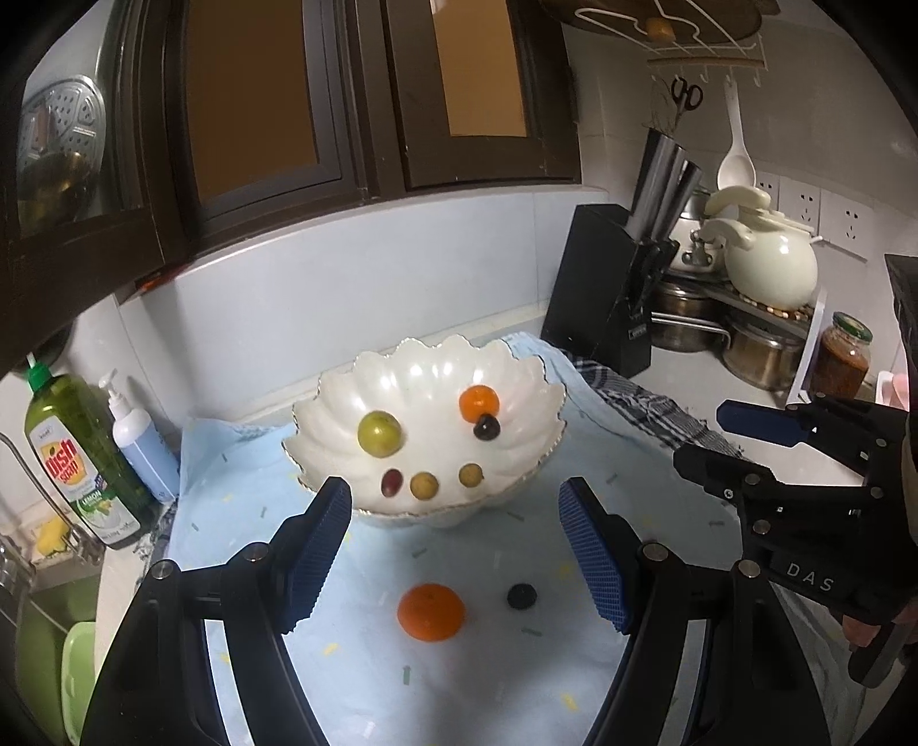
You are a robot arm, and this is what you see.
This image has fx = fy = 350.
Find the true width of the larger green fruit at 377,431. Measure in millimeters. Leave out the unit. 46
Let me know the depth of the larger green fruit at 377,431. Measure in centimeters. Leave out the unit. 35.0
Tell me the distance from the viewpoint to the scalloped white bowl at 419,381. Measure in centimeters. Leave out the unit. 45.3
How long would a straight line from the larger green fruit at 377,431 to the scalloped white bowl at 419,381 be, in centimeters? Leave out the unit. 12.0
